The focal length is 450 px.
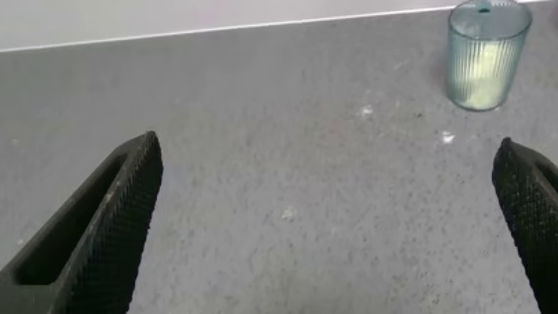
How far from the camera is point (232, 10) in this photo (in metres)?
0.767

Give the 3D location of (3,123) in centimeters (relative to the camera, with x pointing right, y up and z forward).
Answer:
(-45.9, 5.6, 74.9)

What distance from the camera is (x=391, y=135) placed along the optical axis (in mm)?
542

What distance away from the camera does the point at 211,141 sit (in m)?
0.607

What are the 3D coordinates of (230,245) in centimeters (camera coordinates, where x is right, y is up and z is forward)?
(-5.2, -9.8, 48.8)

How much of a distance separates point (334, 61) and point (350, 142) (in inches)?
6.65

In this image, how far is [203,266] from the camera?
47.8 cm

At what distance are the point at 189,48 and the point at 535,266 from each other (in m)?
0.739

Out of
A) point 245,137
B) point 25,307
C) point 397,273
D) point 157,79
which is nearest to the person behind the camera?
point 25,307

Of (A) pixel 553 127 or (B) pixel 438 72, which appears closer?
(A) pixel 553 127

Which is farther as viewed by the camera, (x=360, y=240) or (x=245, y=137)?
(x=245, y=137)

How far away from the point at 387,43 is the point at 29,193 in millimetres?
554

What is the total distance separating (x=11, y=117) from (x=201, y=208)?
43.8 cm

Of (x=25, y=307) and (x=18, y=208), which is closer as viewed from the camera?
(x=25, y=307)

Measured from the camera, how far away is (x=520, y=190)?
0.349 feet

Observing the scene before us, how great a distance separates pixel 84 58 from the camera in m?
0.831

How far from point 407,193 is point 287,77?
27.1 centimetres

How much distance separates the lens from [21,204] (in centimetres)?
60.5

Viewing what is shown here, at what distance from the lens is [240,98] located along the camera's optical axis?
0.654 meters

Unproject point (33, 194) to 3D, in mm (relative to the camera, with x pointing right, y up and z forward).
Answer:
(-336, -52, 612)

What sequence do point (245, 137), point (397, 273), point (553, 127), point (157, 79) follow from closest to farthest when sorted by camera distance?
1. point (397, 273)
2. point (553, 127)
3. point (245, 137)
4. point (157, 79)

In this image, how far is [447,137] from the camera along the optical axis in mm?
522

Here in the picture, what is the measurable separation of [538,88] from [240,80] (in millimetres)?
404
